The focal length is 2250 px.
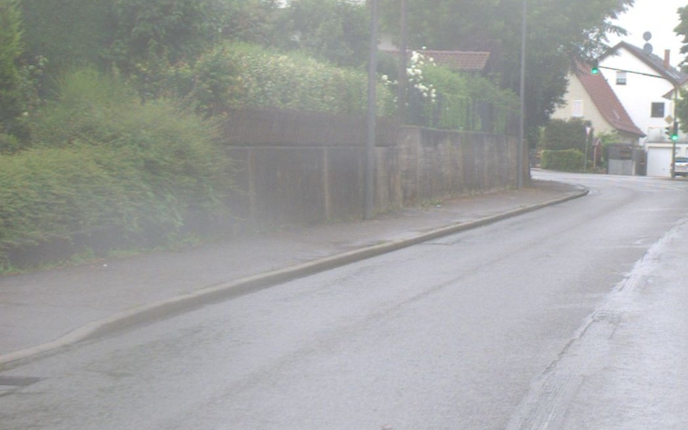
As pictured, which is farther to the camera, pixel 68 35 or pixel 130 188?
pixel 68 35

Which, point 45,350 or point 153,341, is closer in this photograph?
point 45,350

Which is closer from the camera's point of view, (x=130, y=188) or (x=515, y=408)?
(x=515, y=408)

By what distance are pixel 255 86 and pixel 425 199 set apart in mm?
19009

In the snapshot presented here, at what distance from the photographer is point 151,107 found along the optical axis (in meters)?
30.0

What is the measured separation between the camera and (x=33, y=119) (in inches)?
1014

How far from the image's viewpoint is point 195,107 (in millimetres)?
30807

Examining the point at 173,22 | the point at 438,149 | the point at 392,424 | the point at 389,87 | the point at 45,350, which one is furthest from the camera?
the point at 438,149

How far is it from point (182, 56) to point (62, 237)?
8922 mm

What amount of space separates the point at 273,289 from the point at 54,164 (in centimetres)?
325

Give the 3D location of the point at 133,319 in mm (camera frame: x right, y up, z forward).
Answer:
(-1756, -864, 18890)

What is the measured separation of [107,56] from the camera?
103ft

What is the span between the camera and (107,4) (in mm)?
31547

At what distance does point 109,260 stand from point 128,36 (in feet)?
26.1

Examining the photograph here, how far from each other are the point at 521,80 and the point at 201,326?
5391cm

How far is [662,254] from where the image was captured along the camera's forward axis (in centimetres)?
3265

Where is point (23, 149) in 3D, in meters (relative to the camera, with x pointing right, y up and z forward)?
(-3.61, 0.74, 25.52)

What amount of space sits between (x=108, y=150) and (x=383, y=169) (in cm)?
1578

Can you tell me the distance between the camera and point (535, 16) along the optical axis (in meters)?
74.8

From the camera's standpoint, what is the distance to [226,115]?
30942 mm

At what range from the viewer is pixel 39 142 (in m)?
26.0

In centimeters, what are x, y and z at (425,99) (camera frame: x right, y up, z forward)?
(183, 259, 5054)

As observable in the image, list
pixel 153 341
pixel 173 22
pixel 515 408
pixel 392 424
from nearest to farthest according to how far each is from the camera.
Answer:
pixel 392 424 < pixel 515 408 < pixel 153 341 < pixel 173 22
